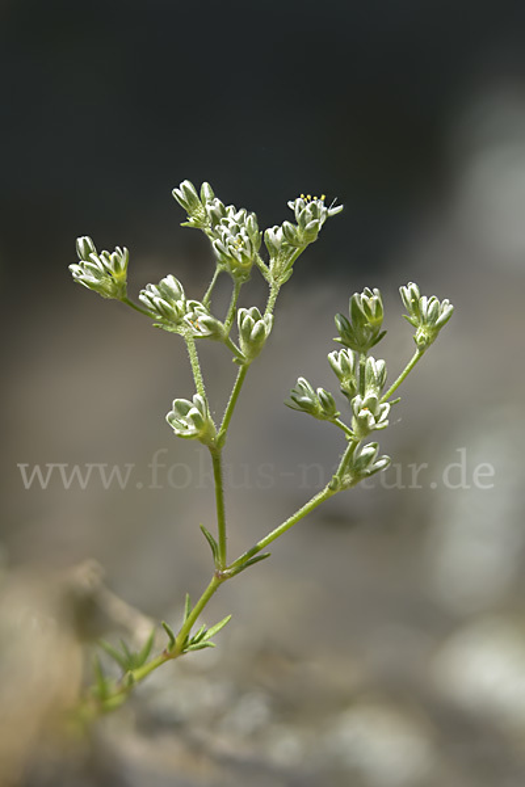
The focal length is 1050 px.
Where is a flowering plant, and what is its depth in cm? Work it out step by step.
Location: (243, 349)
Opposite edges: (113, 707), (302, 196)
Size in pixels = √((302 − 113)² + (707 − 196)²) = 545 px
True size ≈ 7.3 cm
Distance from the camera = focal length × true size / size in pixels = 1050 × 7.3 / 545 = 14.1 cm
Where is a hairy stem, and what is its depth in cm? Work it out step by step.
Location: (219, 505)
Opposite edges: (214, 447), (222, 569)
Size in pixels = √((222 − 214)² + (569 − 447)²) = 122 px
True size ≈ 1.6 cm
Distance from the camera = focal length × true size / size in pixels = 1050 × 1.6 / 122 = 13.8 cm
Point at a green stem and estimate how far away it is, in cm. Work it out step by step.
Location: (302, 509)
Opposite edges: (229, 568), (358, 442)
Size in pixels = √((358 − 229)² + (568 − 442)²) = 180 px
True size ≈ 2.4 cm
Distance from the camera = focal length × true size / size in pixels = 1050 × 2.4 / 180 = 14.0 cm
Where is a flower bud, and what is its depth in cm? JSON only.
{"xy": [424, 314], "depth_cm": 14.5}
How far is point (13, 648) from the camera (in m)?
0.190
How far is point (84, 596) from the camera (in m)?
0.213
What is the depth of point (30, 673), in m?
0.186
